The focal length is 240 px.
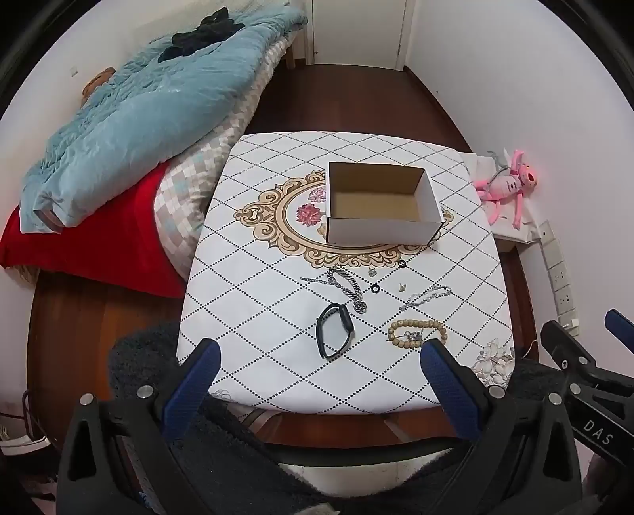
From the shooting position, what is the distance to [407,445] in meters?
0.30

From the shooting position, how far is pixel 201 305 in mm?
344

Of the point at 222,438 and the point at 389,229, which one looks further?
the point at 389,229

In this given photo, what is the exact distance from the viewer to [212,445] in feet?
0.71

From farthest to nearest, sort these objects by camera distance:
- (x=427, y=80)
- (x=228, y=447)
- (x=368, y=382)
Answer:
(x=427, y=80)
(x=368, y=382)
(x=228, y=447)

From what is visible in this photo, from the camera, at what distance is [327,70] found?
158.7cm

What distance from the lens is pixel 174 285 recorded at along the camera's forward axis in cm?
51.6

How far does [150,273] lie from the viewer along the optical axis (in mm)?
479

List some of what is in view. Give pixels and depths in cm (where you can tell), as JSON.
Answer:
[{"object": "wooden bead bracelet", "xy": [416, 338]}, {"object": "black smartwatch", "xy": [334, 330], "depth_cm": 33.1}, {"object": "open cardboard box", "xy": [382, 205], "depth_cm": 41.5}, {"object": "thinner silver chain", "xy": [426, 298]}]

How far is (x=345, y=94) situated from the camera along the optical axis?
4.516 feet

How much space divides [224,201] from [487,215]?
853 mm

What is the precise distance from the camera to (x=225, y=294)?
0.35 m

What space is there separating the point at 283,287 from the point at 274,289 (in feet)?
0.04

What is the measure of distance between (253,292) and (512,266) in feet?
3.40

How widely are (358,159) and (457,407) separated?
1.605ft

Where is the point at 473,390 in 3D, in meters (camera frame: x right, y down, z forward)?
(0.054, 0.043, 0.065)

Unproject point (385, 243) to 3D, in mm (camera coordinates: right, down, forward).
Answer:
(108, -41, 386)

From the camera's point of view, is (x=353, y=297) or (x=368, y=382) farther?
(x=353, y=297)
